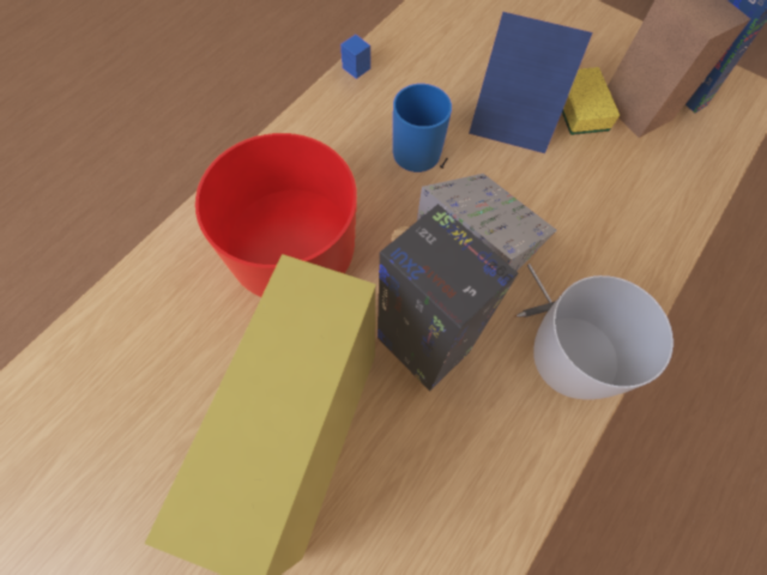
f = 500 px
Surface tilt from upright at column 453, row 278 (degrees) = 90
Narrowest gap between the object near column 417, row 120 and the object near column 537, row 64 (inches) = 1.9
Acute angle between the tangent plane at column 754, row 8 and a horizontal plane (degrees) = 77
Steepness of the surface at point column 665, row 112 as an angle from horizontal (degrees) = 90
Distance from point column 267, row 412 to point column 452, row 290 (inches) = 6.0
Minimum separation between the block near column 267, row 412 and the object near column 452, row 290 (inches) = 0.6
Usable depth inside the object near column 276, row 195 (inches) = 3.8
